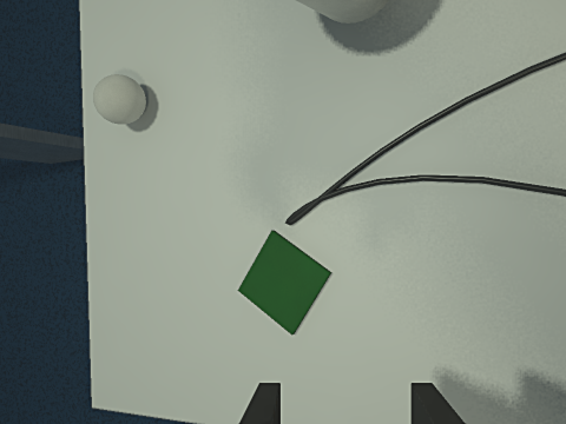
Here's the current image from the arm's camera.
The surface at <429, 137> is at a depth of 11.8 in.
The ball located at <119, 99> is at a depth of 14.9 in.
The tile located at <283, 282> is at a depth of 13.5 in.
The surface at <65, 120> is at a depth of 69.7 in.
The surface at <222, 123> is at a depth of 14.8 in.
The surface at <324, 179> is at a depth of 13.1 in.
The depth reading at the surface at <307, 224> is 13.4 in.
